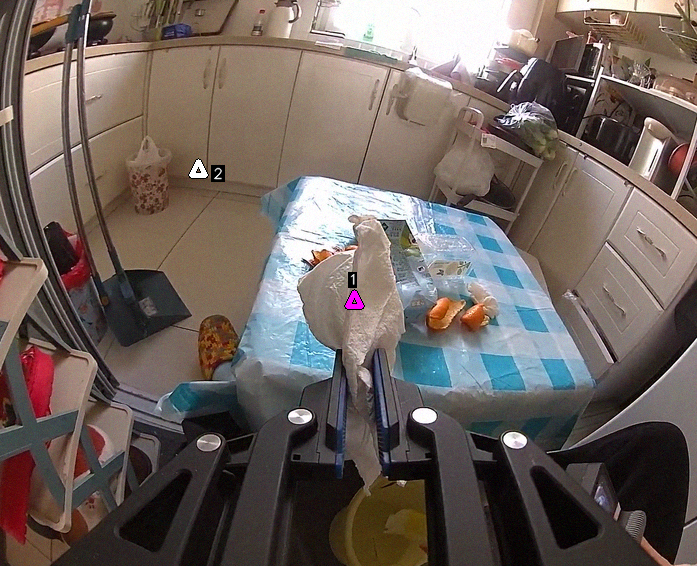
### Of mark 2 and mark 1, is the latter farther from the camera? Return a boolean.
false

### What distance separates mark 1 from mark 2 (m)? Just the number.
1.439

